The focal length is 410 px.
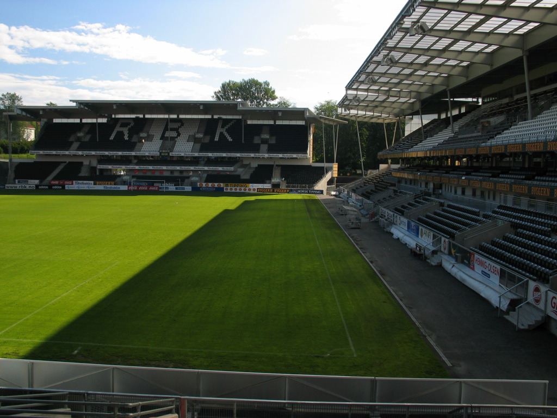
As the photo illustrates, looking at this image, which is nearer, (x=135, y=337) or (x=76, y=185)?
(x=135, y=337)

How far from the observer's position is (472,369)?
9500 mm

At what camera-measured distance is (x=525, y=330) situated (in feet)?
38.1

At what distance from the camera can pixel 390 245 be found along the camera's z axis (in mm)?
23250

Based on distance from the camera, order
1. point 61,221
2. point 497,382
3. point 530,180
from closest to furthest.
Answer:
point 497,382, point 530,180, point 61,221

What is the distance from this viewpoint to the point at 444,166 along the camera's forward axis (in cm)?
3606

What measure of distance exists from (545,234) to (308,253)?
10249 mm

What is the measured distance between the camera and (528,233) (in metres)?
16.3

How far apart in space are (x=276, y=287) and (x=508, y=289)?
7.79 m

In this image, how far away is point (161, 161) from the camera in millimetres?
65375

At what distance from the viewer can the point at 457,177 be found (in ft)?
88.6

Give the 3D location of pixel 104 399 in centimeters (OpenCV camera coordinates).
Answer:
(-281, 307, 658)

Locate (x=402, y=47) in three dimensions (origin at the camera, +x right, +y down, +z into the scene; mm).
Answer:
(7696, -9986, 25203)

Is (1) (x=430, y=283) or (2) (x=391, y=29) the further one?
(2) (x=391, y=29)

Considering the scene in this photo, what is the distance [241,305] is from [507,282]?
8662mm

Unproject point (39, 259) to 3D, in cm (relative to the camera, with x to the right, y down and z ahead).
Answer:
(-1074, 228, 1828)

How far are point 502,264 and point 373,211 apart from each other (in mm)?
17700

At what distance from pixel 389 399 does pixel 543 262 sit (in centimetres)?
1007

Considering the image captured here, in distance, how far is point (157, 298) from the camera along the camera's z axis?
1384cm

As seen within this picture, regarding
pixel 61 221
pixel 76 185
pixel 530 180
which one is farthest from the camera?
pixel 76 185

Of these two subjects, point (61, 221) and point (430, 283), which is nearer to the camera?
point (430, 283)

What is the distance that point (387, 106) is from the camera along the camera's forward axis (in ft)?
149

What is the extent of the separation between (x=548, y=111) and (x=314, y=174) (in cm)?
3938
